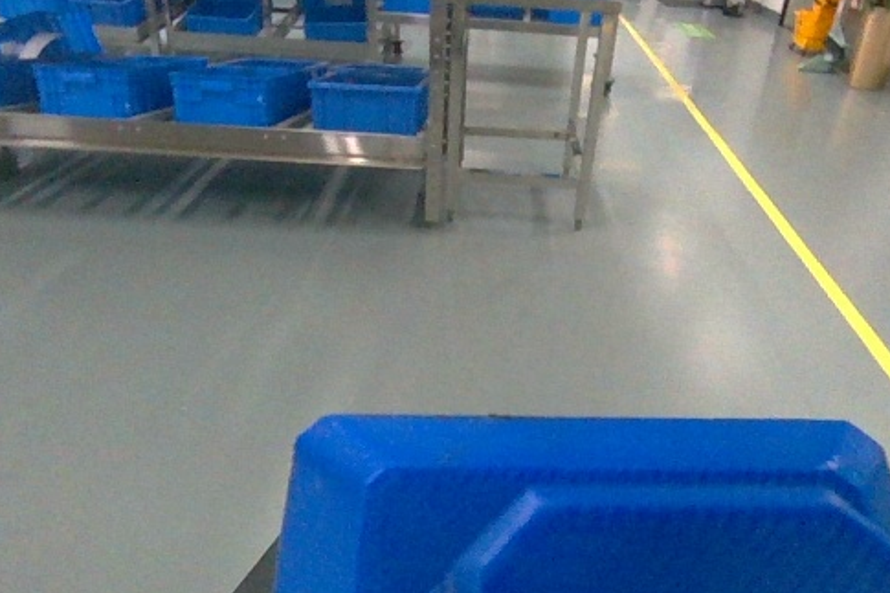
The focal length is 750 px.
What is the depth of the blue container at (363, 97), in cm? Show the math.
Physical span ≈ 36.1 cm
Opposite edges: (312, 94), (427, 102)
Span in the image = sqrt((427 - 312)^2 + (102 - 94)^2) = 115 px
Depth = focal length * physical span / span in the image = 750 * 36.1 / 115 = 235.4 cm
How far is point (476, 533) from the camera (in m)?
0.067
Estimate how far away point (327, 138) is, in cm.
234.4
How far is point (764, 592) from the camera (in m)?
0.058
